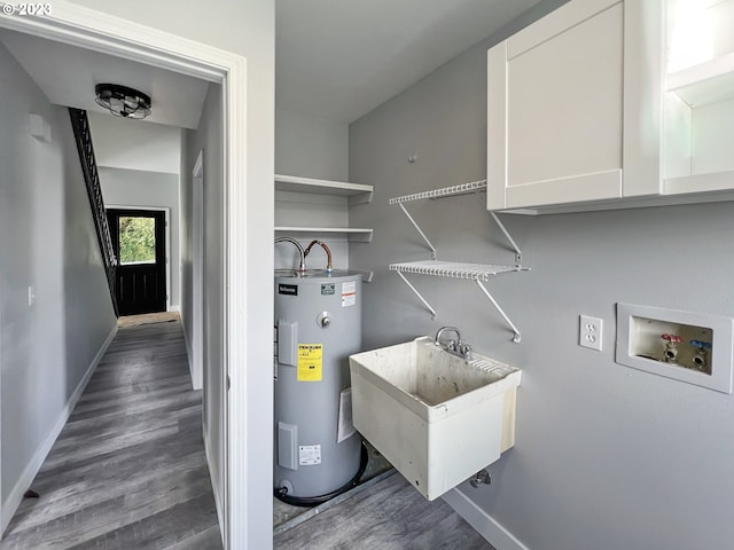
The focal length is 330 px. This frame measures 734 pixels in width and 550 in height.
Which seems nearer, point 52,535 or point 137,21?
point 137,21

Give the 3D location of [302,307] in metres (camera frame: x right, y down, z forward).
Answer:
(-0.35, 0.18, 1.78)

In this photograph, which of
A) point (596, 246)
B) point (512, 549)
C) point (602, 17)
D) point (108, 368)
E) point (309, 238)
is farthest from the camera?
point (108, 368)

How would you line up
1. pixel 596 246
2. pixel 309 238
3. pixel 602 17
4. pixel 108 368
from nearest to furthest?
pixel 602 17
pixel 596 246
pixel 309 238
pixel 108 368

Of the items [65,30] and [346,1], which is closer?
[65,30]

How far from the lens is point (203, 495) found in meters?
1.89

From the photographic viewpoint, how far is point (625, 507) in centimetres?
115

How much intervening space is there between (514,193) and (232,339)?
3.81 ft

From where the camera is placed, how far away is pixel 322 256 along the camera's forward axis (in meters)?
2.53

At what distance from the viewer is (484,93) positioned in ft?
5.16

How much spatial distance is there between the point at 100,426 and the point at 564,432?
3.15 m

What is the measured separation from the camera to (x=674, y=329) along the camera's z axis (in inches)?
42.3

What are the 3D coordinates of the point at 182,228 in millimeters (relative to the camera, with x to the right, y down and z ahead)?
(-2765, -698, 4977)

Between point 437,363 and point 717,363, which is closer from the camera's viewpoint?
point 717,363

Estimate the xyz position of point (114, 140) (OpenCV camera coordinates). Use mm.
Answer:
(-3340, -1780, 4375)

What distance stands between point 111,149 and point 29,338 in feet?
12.9

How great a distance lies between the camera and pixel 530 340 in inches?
56.7

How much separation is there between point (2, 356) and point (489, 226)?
247 cm

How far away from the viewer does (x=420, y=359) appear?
1889 millimetres

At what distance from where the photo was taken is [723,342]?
936 millimetres

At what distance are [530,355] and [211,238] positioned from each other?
175 cm

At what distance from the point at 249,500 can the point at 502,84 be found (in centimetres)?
187

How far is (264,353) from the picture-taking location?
135 centimetres
